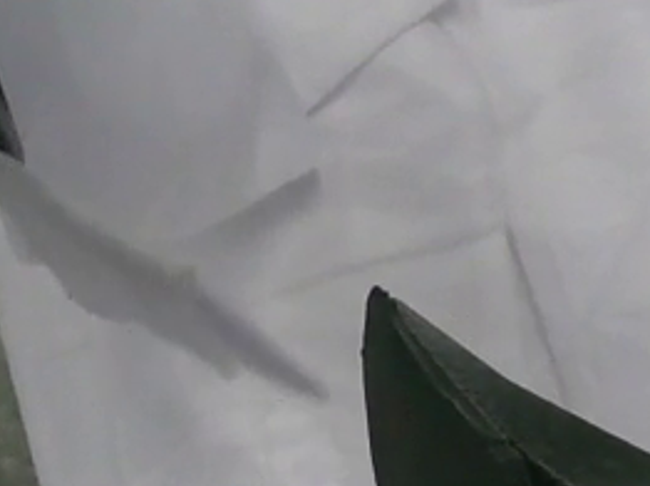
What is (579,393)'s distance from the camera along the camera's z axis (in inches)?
13.74

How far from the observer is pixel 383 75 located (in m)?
0.38

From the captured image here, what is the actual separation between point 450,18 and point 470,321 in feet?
0.38

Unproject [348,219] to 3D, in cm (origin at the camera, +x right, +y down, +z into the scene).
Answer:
(0.8, -0.9, 37.3)

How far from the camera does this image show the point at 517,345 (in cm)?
35.4

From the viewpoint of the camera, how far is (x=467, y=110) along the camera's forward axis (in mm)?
370

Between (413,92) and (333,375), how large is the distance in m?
0.11

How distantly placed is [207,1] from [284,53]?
0.121 ft

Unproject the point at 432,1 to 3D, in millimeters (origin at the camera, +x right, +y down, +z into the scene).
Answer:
(41, -94, 383)

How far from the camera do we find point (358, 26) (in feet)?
1.26

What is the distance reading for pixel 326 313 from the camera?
0.36 meters

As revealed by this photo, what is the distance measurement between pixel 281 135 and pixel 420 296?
0.08 m

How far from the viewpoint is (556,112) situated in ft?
1.20

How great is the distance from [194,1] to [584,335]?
19.1cm

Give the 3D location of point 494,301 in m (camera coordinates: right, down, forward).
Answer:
(0.059, 0.020, 0.356)

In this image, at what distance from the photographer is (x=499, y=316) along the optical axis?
35.5 centimetres

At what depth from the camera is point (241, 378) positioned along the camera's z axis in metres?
0.36

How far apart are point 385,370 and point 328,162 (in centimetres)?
25.1
